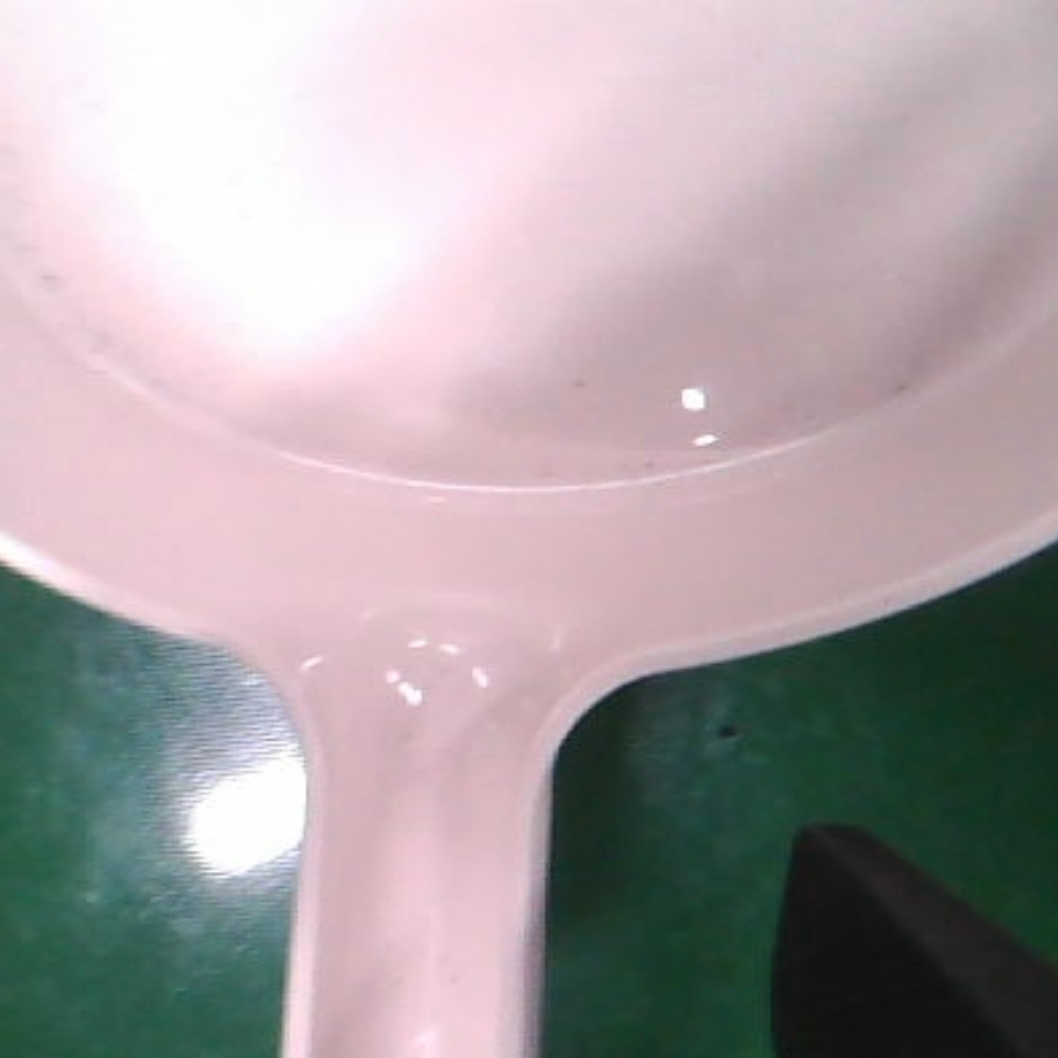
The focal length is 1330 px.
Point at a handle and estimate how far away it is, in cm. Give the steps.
Pixel: (414, 973)
Opposite edges: (291, 955), (538, 969)
Size in pixels = √((538 − 291)² + (969 − 955)²) = 247 px
Physical size ≈ 2.8 cm
Depth = focal length × physical size / size in pixels = 1330 × 2.8 / 247 = 15.1 cm
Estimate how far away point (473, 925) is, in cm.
15.1
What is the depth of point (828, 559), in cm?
15.1
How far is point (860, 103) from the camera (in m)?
0.19
